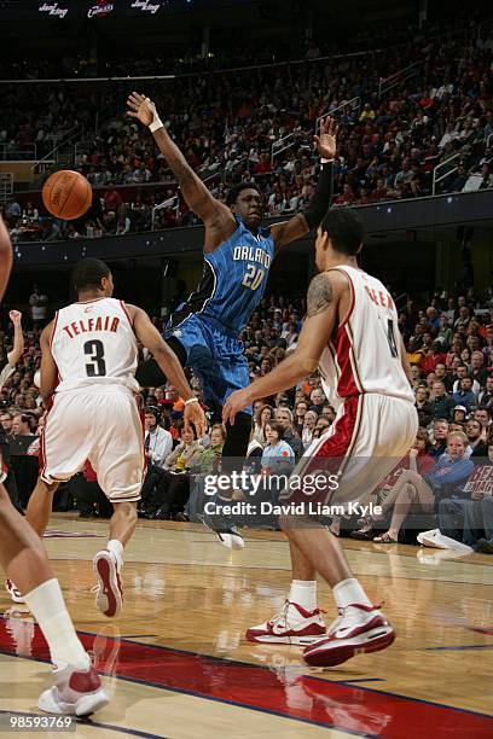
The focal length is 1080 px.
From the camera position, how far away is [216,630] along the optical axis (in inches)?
211

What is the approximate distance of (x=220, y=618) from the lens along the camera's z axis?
5.77 meters

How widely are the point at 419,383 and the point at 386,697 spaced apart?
1027cm

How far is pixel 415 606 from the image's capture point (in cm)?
652

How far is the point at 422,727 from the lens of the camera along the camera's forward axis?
346 centimetres

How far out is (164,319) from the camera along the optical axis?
80.2ft

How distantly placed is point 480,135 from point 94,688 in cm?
1645

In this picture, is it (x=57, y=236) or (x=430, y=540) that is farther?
(x=57, y=236)

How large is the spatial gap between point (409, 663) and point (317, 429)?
757 cm

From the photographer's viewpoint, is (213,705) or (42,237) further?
(42,237)

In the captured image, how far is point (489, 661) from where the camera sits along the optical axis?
4773mm

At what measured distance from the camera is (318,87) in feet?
86.9

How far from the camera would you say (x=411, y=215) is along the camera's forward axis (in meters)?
19.2

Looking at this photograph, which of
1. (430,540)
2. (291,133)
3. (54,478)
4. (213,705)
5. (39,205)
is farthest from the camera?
(39,205)

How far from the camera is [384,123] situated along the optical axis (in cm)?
2214

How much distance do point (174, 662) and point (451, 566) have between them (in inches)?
203

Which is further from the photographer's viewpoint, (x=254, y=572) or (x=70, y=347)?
(x=254, y=572)

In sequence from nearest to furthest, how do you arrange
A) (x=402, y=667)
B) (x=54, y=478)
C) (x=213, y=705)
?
(x=213, y=705) → (x=402, y=667) → (x=54, y=478)

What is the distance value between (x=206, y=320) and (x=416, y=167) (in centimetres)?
1332

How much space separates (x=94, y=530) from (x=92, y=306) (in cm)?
679

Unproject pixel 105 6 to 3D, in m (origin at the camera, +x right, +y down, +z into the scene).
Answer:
(-4.02, -10.37, 30.95)

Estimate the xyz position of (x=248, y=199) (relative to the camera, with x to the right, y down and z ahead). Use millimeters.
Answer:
(12, -1121, 7156)

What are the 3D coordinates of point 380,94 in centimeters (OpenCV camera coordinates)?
(295, -607, 2394)
